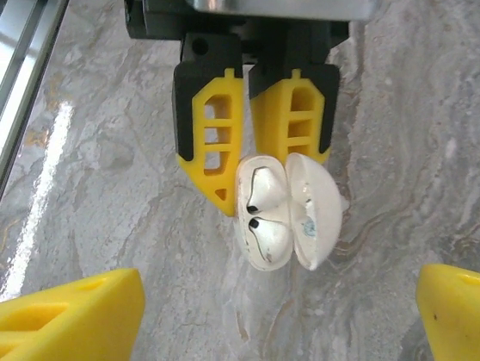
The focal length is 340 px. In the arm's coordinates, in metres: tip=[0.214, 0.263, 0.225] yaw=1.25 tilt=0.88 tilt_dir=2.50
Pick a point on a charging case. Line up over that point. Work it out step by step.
Charging case: pixel (289, 208)
Going straight down, the gripper lands at: (190, 283)
Error right in the image: about 0.017 m
Error up in the image: about 0.028 m
Image right, in the arm's axes = (cos(yaw), sin(yaw)) = (cos(1.25), sin(1.25)) = (0.315, 0.949)
Image up, in the arm's axes = (-sin(yaw), cos(yaw)) = (-0.949, 0.315)
Move = error right * image right + error up * image up = 0.017 * (0.315, 0.949) + 0.028 * (-0.949, 0.315) = (-0.021, 0.025) m
Target = tip + move = (0.214, 0.263) + (-0.021, 0.025) = (0.193, 0.288) m
Length of the move = sqrt((-0.021)^2 + 0.025^2) = 0.033 m
Lined up to begin with (within 0.02 m)? 0.033 >= 0.02, so no
